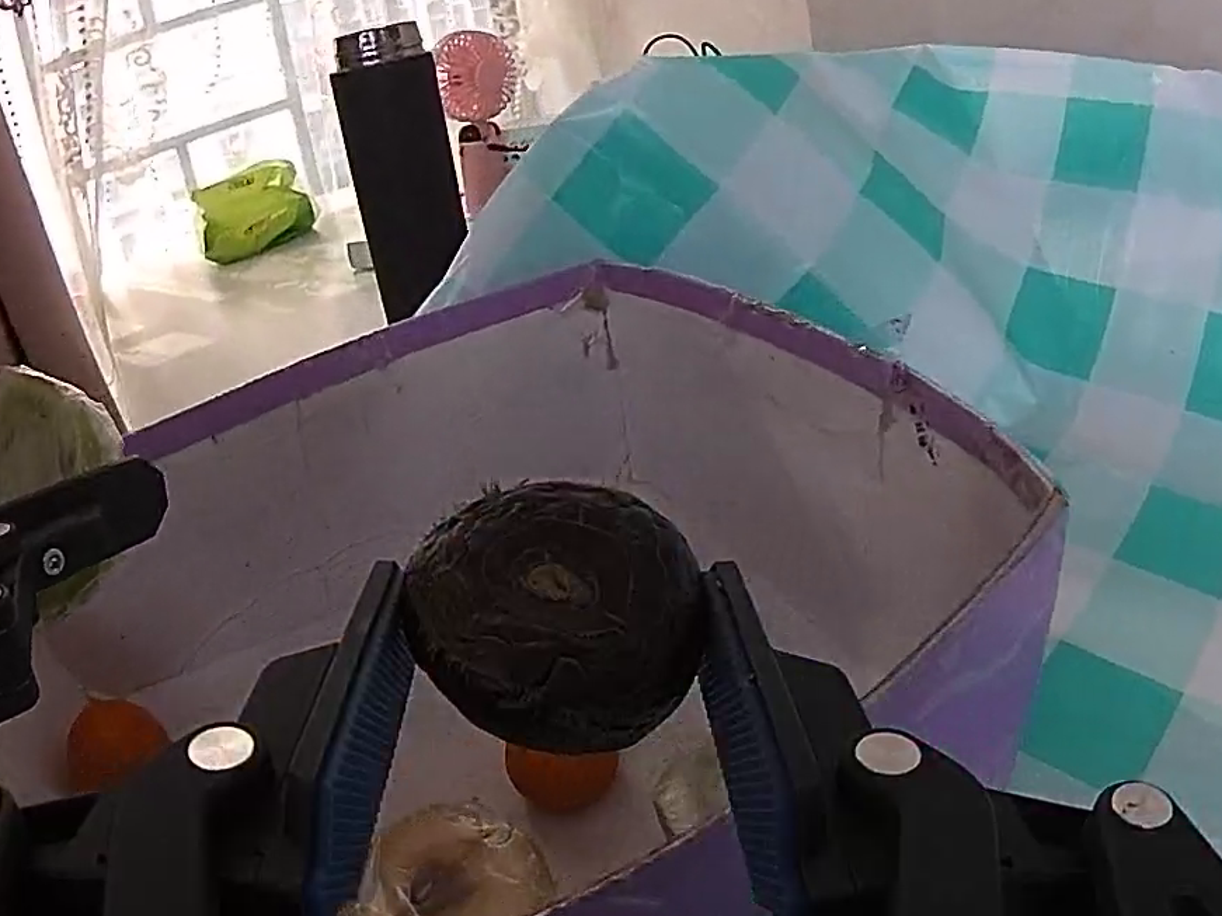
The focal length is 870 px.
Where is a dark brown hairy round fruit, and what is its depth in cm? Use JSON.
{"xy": [549, 616], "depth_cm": 10.7}
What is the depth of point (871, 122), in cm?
46.1
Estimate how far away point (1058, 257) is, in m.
0.426
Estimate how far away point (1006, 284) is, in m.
0.436
